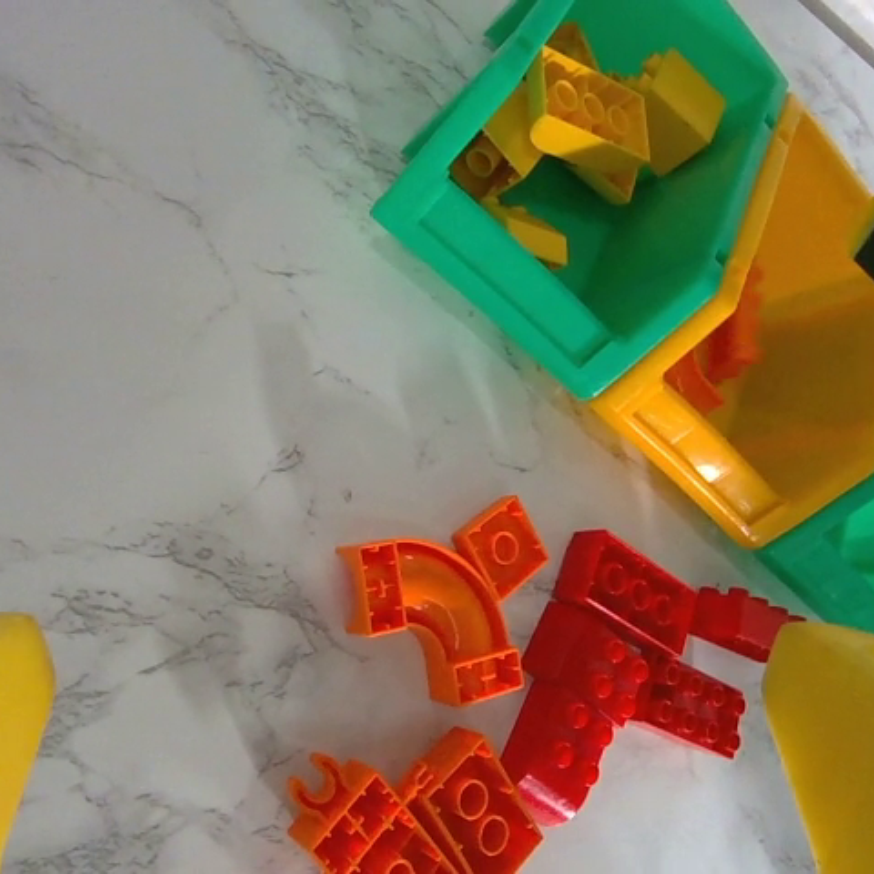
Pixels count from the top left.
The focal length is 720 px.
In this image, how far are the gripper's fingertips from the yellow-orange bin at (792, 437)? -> 322mm.
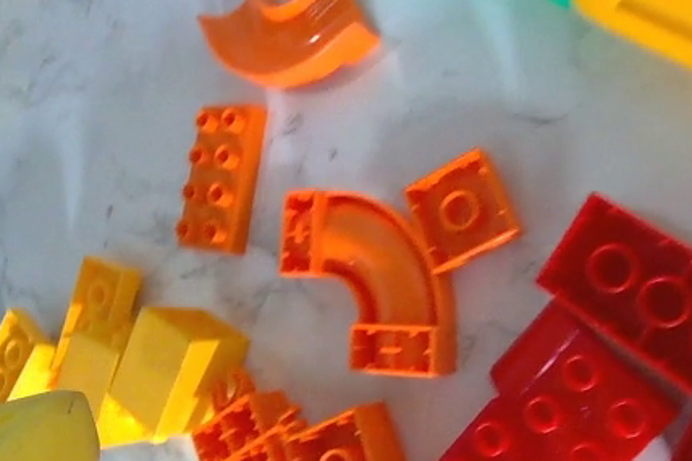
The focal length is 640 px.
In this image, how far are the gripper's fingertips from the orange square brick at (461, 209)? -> 123mm.
